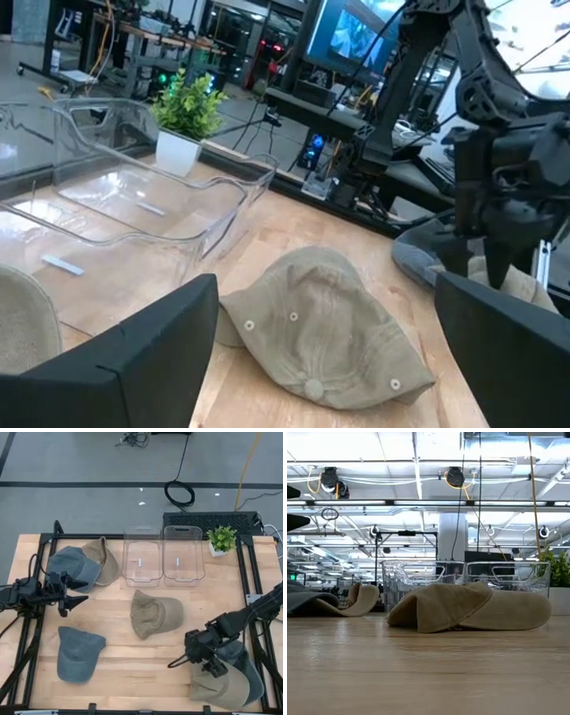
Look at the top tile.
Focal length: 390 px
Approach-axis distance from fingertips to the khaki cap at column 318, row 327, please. Looks like 173 millimetres.
